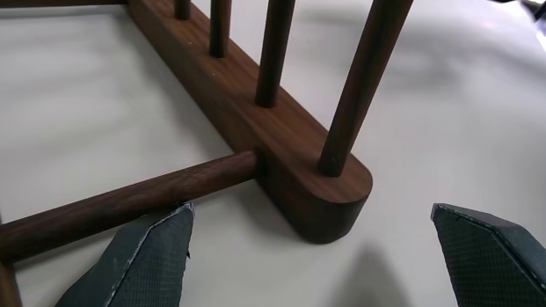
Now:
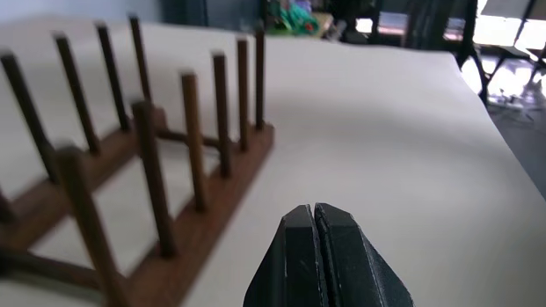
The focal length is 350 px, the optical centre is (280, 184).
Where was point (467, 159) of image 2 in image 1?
[510, 71]
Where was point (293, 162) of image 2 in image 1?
[309, 32]
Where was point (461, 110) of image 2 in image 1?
[509, 25]
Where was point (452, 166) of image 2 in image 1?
[492, 74]
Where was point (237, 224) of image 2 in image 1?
hidden
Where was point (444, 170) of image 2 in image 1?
[483, 75]
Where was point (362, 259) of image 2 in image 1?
on the gripper
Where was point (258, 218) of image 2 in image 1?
hidden
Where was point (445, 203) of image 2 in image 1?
[481, 106]
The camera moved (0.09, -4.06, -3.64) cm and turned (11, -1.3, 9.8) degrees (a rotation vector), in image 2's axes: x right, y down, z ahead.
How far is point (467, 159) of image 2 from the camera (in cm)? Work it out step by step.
Match in image 1: (510, 71)
Lens distortion: small
Corrected for the turn = (510, 71) rotated by (-11, 1.3, -9.8) degrees = (493, 104)
Shift in y = 104 − 159 = -55 px
Pixels from centre = 104 − 184 = -80 px
Depth = (focal length × move down − pixels from centre × move ahead) / shift = (350 × (-4.06) − (-80) × (-3.64)) / (-55) = (-1421 − 291.2) / (-55) = -1712.2 / (-55) = 31.1 cm
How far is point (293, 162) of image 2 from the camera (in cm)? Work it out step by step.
Match in image 1: (309, 32)
Lens distortion: small
Corrected for the turn = (309, 32) rotated by (-11, 1.3, -9.8) degrees = (296, 103)
Shift in y = 103 − 162 = -59 px
Pixels from centre = 103 − 184 = -81 px
Depth = (focal length × move down − pixels from centre × move ahead) / shift = (350 × (-4.06) − (-81) × (-3.64)) / (-59) = (-1421 − 294.84) / (-59) = -1715.84 / (-59) = 29.1 cm
